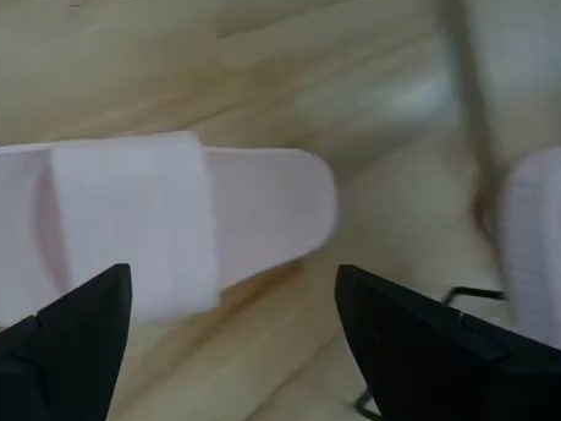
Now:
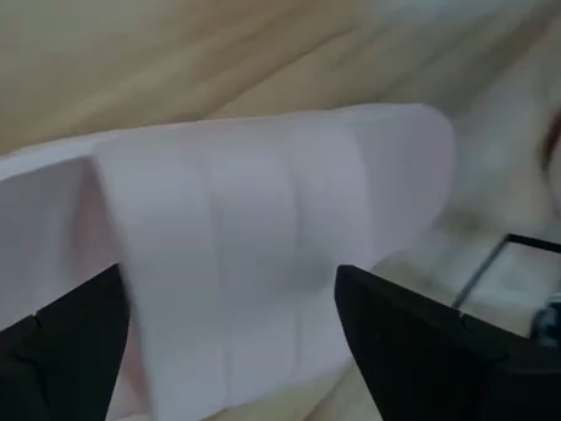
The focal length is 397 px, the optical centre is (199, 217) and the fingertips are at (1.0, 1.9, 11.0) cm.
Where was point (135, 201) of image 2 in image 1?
[70, 185]
